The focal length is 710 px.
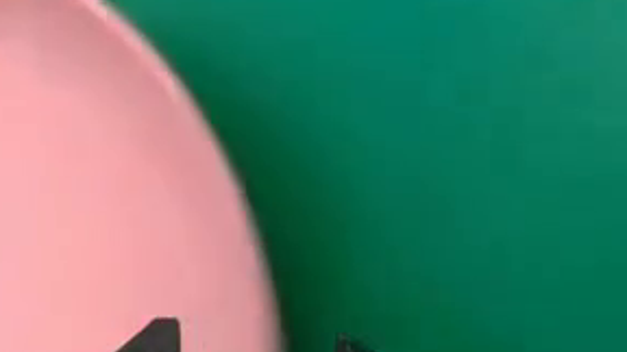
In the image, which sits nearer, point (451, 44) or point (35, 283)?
point (451, 44)

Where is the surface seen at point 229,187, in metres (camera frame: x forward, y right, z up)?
(0.120, -0.015, -0.002)

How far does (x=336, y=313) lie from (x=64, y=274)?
2.65 inches

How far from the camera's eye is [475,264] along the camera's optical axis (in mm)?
127

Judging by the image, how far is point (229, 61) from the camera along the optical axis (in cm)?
15.4

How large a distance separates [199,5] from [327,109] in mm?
42

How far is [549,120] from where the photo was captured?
0.126 m

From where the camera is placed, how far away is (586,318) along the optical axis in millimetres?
119

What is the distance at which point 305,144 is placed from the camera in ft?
0.470

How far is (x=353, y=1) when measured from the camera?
0.474 ft

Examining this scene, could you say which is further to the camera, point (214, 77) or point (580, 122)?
point (214, 77)

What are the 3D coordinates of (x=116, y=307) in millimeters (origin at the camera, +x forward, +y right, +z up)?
(151, -44, -30)

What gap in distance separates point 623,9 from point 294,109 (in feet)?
0.191

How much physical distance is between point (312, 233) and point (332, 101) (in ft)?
0.087

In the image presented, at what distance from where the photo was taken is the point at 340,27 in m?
0.145

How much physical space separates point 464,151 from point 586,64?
23mm

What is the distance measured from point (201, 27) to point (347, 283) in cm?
6.7

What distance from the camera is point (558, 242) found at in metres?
0.123

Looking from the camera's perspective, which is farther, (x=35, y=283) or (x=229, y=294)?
(x=35, y=283)

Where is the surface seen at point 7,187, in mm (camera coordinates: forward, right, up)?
(169, -78, -3)

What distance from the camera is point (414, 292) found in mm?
130
